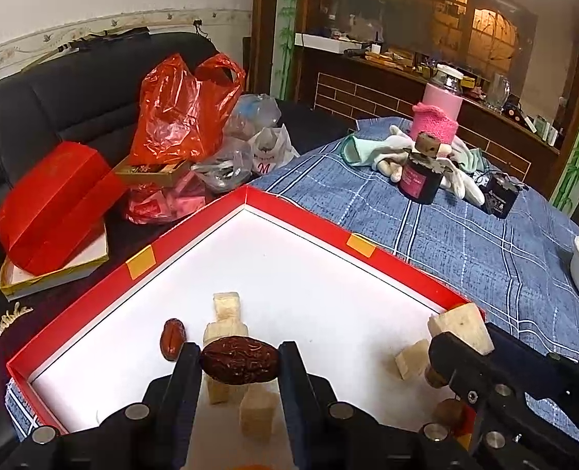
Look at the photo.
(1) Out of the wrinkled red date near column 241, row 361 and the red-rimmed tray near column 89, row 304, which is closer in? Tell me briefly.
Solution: The nearer one is the wrinkled red date.
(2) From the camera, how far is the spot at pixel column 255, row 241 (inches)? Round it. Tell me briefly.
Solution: It's about 11 inches away.
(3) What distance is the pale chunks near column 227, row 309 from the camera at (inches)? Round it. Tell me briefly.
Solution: Maybe 8 inches.
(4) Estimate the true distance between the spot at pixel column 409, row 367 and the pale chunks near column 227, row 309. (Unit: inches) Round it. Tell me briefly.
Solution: It comes to 5 inches.
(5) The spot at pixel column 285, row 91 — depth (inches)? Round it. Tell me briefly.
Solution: Around 61 inches.
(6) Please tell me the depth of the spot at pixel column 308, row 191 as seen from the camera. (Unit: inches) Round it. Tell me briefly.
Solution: Close to 14 inches.
